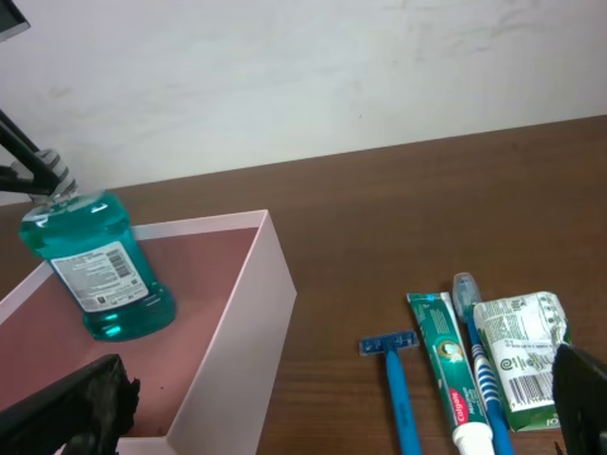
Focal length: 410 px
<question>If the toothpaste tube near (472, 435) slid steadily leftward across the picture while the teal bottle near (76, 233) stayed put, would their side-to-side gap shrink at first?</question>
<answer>yes</answer>
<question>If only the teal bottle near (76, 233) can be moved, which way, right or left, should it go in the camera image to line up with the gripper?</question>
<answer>right</answer>
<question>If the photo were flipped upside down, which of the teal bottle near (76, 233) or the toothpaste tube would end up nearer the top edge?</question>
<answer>the toothpaste tube</answer>
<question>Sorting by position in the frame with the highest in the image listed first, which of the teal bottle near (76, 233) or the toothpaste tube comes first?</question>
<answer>the teal bottle</answer>
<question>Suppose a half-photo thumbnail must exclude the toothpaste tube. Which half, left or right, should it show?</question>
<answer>left</answer>
